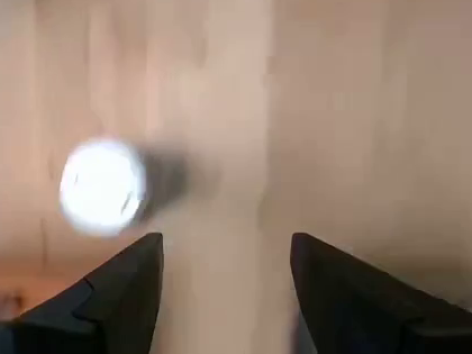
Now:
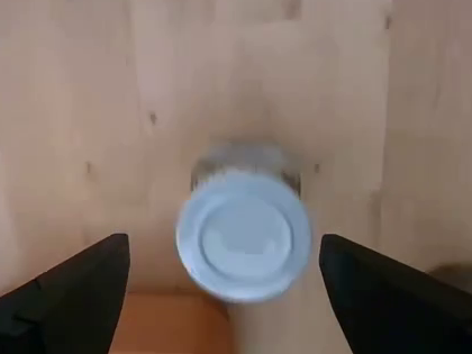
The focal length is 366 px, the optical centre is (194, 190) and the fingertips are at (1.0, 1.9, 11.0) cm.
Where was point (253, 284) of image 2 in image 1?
[102, 220]
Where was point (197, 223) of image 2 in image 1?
[73, 170]
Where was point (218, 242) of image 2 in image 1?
[79, 186]
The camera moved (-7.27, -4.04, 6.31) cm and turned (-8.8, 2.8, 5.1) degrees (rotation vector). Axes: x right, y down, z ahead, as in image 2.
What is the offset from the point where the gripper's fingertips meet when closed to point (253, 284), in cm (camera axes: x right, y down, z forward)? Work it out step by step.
In image 1: (102, 220)
Lens distortion: small
Without the rotation = (102, 220) rotated by (8.8, -2.8, -5.1) degrees = (84, 173)
Disparity in x = 84 - 253 = -169 px
Pixels from centre = 84 - 194 = -110 px
Depth = (focal length * move right - pixels from centre * move ahead) / disparity = (366 * (-7.27) - (-110) * 6.31) / (-169) = (-2660.82 - (-694.1)) / (-169) = -1966.72 / (-169) = 11.6 cm
Right of the camera = (x - centre x) * depth / focal length = (253 - 194) * 11.6 / 366 = 1.9 cm
Down from the camera = (y - centre y) * depth / focal length = (284 - 190) * 11.6 / 366 = 3.0 cm
Offset = (right, down, depth) - fingertips = (1.9, 3.0, 11.6) - (1.0, 1.9, 11.0) = (0.9, 1.1, 0.6) cm
Would closing now pinch that exact spot? maybe
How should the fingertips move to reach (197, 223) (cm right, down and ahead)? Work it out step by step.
In image 1: (73, 170)
Lens distortion: small
Without the rotation = (73, 170) rotated by (8.8, -2.8, -5.1) degrees = (46, 124)
Disparity in x = 46 - 197 = -151 px
Pixels from centre = 46 - 194 = -148 px
Depth = (focal length * move right - pixels from centre * move ahead) / disparity = (366 * (-7.27) - (-148) * 6.31) / (-151) = (-2660.82 - (-933.88)) / (-151) = -1726.94 / (-151) = 11.4 cm
Right of the camera = (x - centre x) * depth / focal length = (197 - 194) * 11.4 / 366 = 0.1 cm
Down from the camera = (y - centre y) * depth / focal length = (223 - 190) * 11.4 / 366 = 1.0 cm
Offset = (right, down, depth) - fingertips = (0.1, 1.0, 11.4) - (1.0, 1.9, 11.0) = (-0.9, -0.9, 0.4) cm
Would closing now pinch that exact spot? maybe
